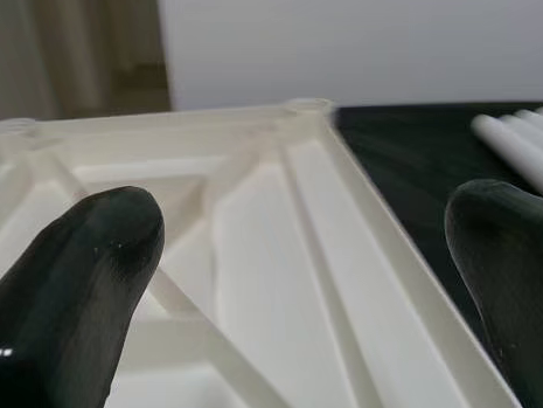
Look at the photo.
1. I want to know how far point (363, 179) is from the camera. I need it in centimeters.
35.4 cm
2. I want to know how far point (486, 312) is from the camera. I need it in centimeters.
8.9 cm
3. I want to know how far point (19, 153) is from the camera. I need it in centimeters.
40.6 cm
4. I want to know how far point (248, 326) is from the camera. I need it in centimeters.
26.5 cm
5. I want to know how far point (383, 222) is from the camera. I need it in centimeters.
31.2 cm
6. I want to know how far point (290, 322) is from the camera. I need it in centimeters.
26.4 cm
